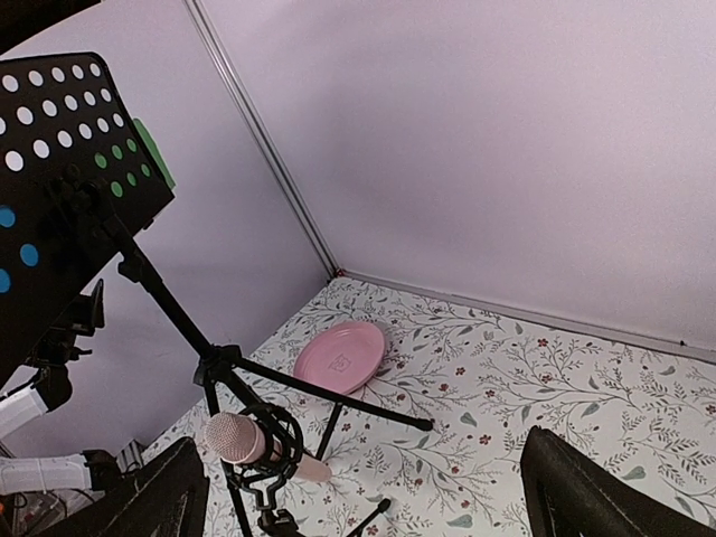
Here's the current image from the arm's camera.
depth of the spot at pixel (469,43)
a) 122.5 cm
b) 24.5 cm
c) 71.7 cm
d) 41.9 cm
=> d
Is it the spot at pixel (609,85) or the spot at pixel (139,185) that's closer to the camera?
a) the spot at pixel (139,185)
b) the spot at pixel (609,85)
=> b
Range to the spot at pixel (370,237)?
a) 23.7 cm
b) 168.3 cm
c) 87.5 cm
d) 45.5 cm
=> c
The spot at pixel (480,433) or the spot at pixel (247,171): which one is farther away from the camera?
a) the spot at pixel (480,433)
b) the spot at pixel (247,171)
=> b
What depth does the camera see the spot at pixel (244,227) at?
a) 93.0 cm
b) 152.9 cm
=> a
